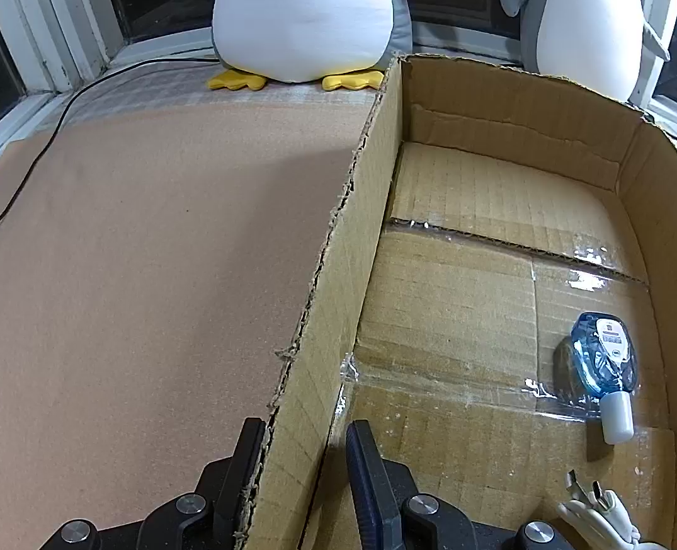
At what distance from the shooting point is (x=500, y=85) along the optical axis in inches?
7.77

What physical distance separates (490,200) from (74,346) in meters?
0.23

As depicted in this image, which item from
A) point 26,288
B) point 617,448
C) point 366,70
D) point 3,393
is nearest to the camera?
point 617,448

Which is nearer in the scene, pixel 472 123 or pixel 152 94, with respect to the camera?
pixel 472 123

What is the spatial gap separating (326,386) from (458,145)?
18.4cm

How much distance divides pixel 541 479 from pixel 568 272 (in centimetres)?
10.4

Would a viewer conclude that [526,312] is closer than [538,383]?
No

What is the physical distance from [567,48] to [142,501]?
43.5 cm

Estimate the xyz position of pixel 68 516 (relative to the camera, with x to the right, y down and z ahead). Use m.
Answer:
(-0.109, 0.095, 0.105)

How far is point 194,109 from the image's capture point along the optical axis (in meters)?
0.29

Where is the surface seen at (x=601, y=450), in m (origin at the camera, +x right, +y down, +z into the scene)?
(0.106, 0.064, 0.115)

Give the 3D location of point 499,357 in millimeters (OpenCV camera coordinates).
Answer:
(66, 31, 144)

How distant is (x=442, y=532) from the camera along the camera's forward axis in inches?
2.52

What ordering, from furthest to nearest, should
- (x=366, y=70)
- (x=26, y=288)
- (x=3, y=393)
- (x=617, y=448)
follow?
(x=366, y=70) → (x=26, y=288) → (x=3, y=393) → (x=617, y=448)

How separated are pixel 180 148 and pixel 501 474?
27.5cm

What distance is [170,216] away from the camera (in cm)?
20.8

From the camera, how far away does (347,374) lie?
141mm

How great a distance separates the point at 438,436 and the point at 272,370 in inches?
2.71

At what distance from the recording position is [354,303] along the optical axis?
0.470 ft

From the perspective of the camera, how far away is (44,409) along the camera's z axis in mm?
134

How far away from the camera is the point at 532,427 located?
0.12 meters

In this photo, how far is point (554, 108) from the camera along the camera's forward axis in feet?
0.64

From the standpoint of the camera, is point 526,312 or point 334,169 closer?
point 526,312
